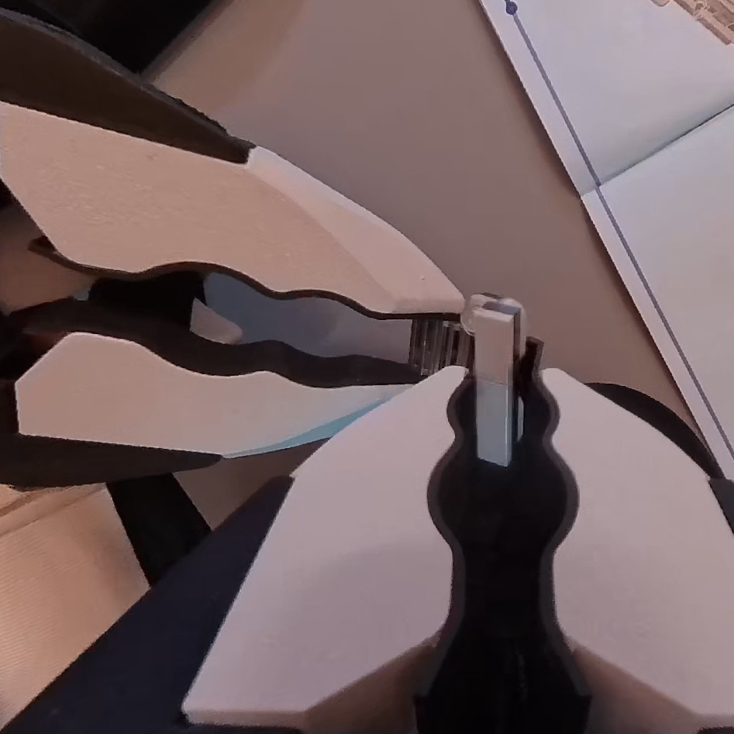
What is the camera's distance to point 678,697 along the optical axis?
0.186 feet

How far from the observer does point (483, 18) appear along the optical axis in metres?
0.192

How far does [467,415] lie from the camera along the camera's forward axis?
12.1 centimetres

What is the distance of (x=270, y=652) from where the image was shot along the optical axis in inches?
2.80

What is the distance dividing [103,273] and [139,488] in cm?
23.0

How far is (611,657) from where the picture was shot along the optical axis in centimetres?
6.2

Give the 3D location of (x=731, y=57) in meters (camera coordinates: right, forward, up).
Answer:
(0.102, 0.163, 0.087)

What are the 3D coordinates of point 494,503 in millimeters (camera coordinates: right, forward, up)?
(43, 200, -46)

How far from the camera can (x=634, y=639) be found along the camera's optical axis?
64 mm

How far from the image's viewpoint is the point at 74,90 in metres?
0.128

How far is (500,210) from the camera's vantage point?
0.200 m

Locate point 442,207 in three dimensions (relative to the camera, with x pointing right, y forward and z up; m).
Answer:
(0.027, 0.208, 0.051)

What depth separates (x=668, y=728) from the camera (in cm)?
5.6
